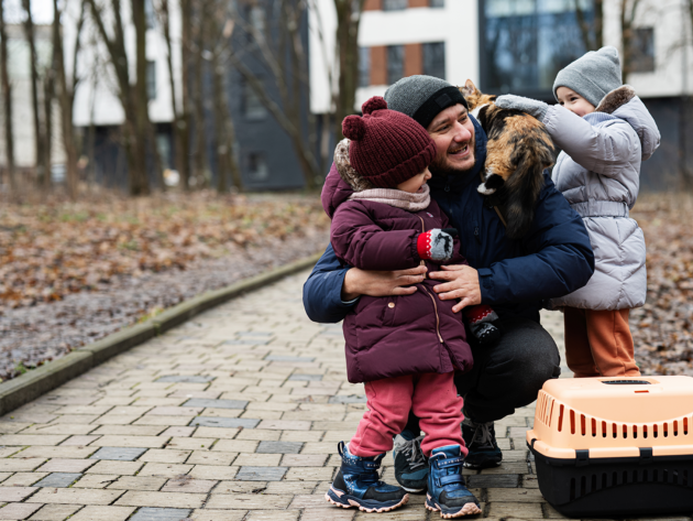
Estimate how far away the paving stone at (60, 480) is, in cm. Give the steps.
Edge pixels: (33, 485), (81, 475)
Real size ≈ 21.6 cm
Apparent size = √((81 - 33)² + (485 - 475)²) = 49 px
Focal length ≈ 810 px
Distance from the camera = focal length × real size / apparent size = 810 × 21.6 / 49 = 357.1 cm
